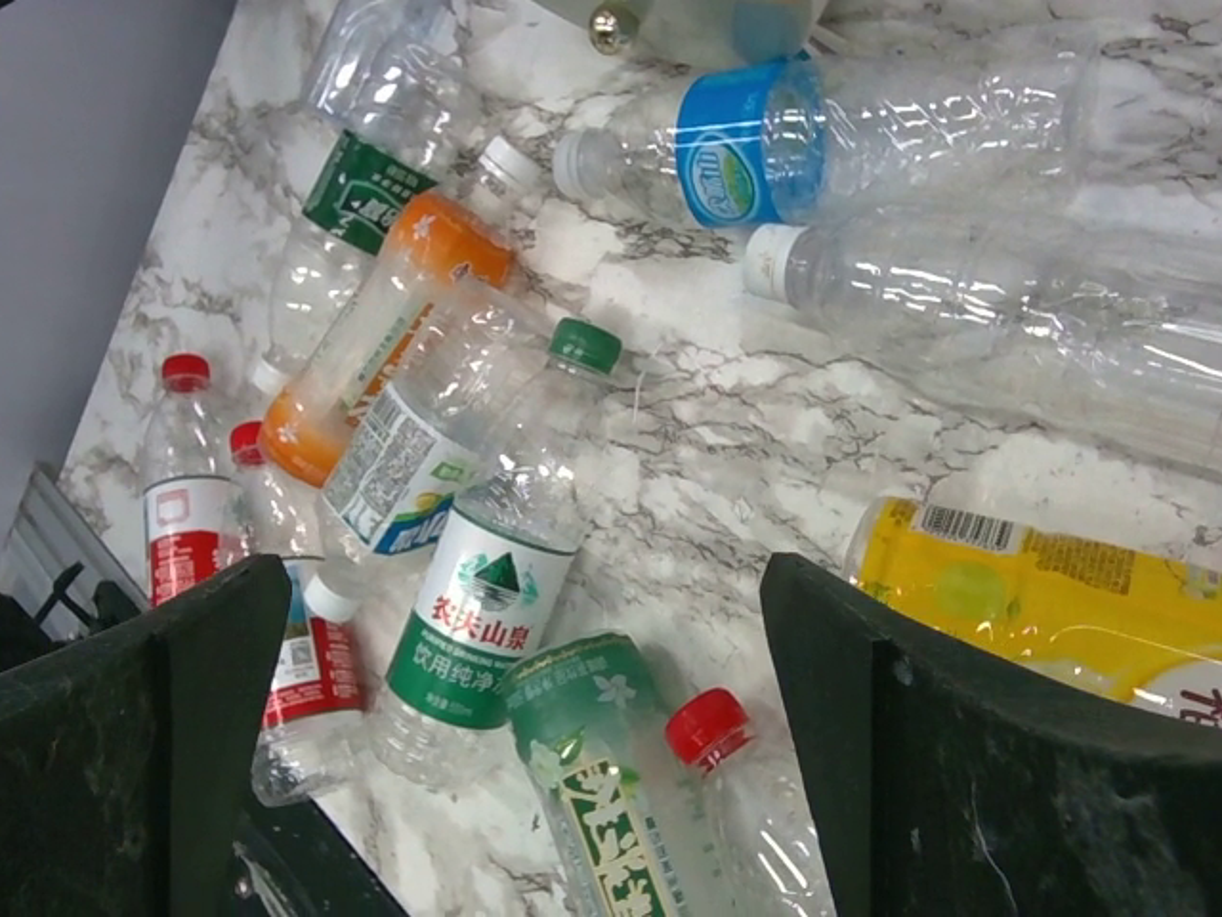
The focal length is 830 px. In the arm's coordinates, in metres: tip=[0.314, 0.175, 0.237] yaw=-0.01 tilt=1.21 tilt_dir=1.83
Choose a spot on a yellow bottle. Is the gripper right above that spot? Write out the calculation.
Yellow bottle: pixel (1184, 640)
Spot straight below the gripper: (868, 617)
Gap right in the image ≈ 0.099 m
Gap up in the image ≈ -0.014 m
Image right, in the arm's axes = (cos(yaw), sin(yaw)) = (cos(-0.01), sin(-0.01)) = (1.000, -0.010)
Image up, in the arm's axes = (-sin(yaw), cos(yaw)) = (0.010, 1.000)
Move = gap right · image right + gap up · image up = 0.099 · (1.000, -0.010) + (-0.014) · (0.010, 1.000) = (0.099, -0.015) m
Target = tip + move = (0.314, 0.175) + (0.099, -0.015) = (0.413, 0.160) m
Distance to move = √(0.099² + (-0.015)²) = 0.100 m
Lined up (within 0.02 m)? 0.100 ≥ 0.02, so no
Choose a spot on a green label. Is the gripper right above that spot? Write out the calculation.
Green label: pixel (369, 186)
Spot straight below the gripper: (868, 617)
Gap right in the image ≈ -0.233 m
Gap up in the image ≈ 0.248 m
Image right, in the arm's axes = (cos(yaw), sin(yaw)) = (cos(-0.01), sin(-0.01)) = (1.000, -0.010)
Image up, in the arm's axes = (-sin(yaw), cos(yaw)) = (0.010, 1.000)
Move = gap right · image right + gap up · image up = -0.233 · (1.000, -0.010) + 0.248 · (0.010, 1.000) = (-0.231, 0.250) m
Target = tip + move = (0.314, 0.175) + (-0.231, 0.250) = (0.083, 0.425) m
Distance to move = √((-0.231)² + 0.250²) = 0.340 m
Lined up (within 0.02 m)? 0.340 ≥ 0.02, so no
